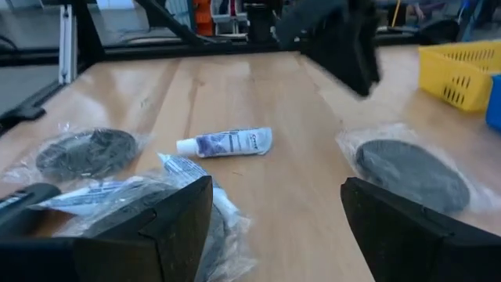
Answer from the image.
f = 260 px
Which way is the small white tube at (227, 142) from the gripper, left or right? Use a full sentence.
In the photo, the small white tube at (227, 142) is found to the left of the gripper.
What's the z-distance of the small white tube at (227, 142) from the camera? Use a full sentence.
The estimated depth of the small white tube at (227, 142) from the camera is 10.2 inches.
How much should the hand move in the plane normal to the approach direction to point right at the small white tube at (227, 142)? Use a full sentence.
In the tool frame, pointing the fingers straight at the small white tube at (227, 142) calls for a shift of 1.4 inches to the left and 1.4 inches down.
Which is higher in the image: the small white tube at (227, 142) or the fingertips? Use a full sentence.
In the image, the small white tube at (227, 142) appears higher than the fingertips.
